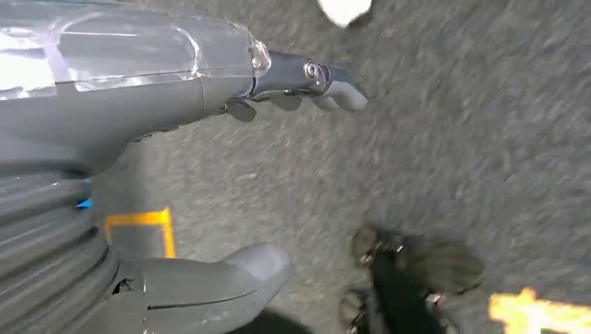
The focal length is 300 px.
(1) Guess how far the spot at [162, 204] is from the lens. (in inches)
Solution: 29.9
(2) I'd like to know which is nearer the camera: the spot at [329, 197] or the spot at [179, 140].
Solution: spot at [329, 197]
(3) How far is the spot at [179, 140] away from the spot at [418, 204] (inches)?
Solution: 21.5
